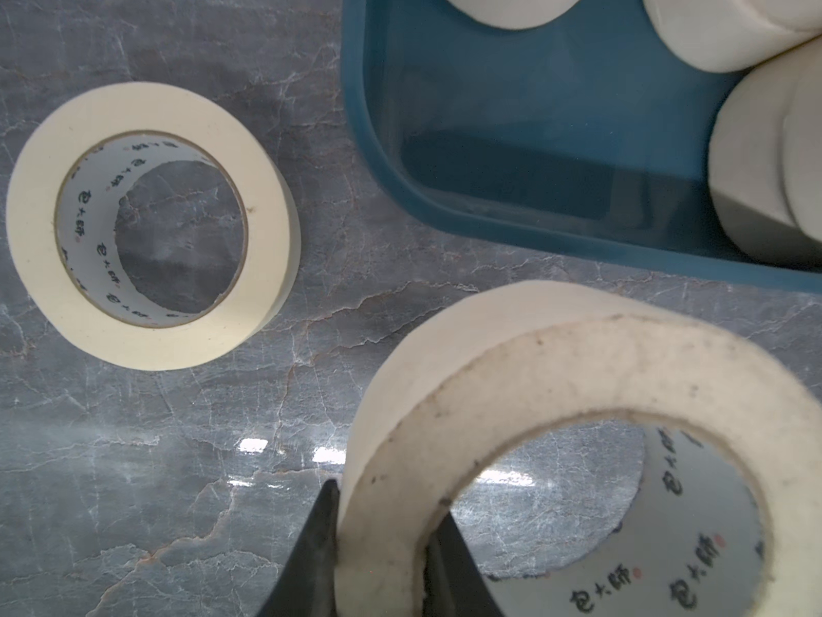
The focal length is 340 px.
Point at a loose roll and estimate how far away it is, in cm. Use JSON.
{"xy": [33, 213], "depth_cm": 14.4}
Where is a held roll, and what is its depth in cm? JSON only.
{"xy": [572, 369], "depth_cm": 6.6}
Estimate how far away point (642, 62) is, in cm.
19.7
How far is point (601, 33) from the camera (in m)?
0.193
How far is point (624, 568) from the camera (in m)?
0.106
